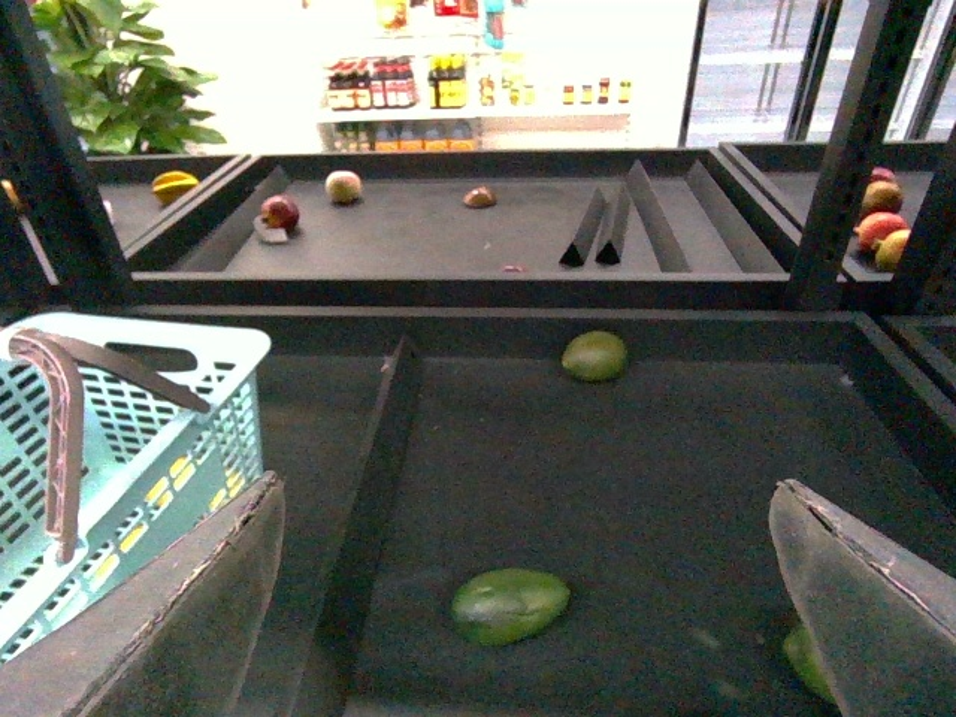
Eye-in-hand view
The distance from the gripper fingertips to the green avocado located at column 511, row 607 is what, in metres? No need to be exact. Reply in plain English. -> The gap between the jaw tips and the green avocado located at column 511, row 607 is about 0.44 metres.
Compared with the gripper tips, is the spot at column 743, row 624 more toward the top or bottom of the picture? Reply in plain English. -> The spot at column 743, row 624 is nearer the bottom of the picture than the gripper tips.
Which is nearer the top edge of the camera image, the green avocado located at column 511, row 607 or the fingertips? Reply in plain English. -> The fingertips are closer to the top edge than the green avocado located at column 511, row 607.
